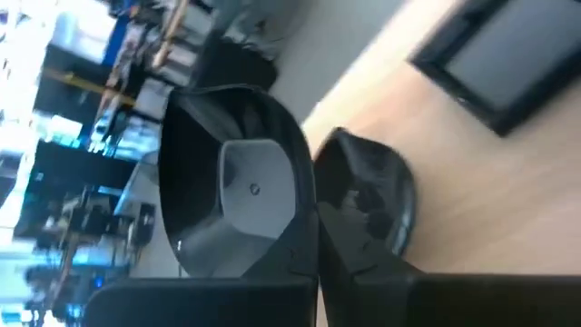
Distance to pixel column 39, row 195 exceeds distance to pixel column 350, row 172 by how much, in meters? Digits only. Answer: 2.92
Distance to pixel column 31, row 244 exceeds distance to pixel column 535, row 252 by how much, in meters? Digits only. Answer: 3.00
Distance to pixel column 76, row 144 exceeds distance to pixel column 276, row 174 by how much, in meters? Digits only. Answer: 3.00
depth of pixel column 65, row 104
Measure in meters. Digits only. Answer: 2.93
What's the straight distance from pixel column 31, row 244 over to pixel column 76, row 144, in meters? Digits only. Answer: 1.17
